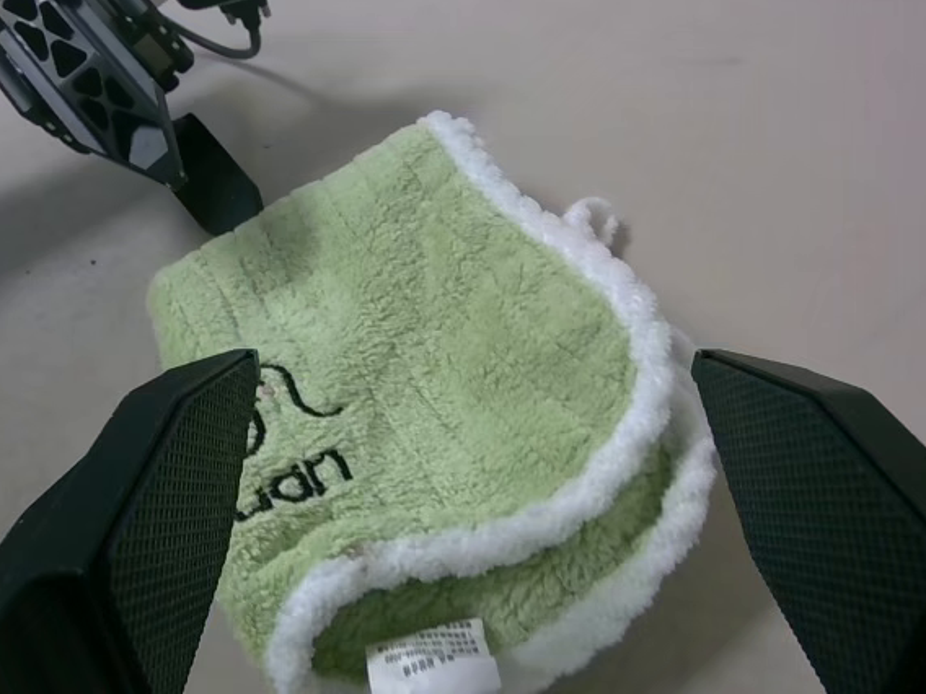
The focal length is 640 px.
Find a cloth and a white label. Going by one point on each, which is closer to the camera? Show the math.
Cloth: at (478, 434), depth ~ 16.2 cm
White label: at (445, 660), depth ~ 12.6 cm
Comparison: 12.6 < 16.2
Closer to the camera: white label
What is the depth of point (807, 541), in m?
0.073
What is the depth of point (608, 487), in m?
0.132
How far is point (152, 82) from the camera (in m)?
0.196
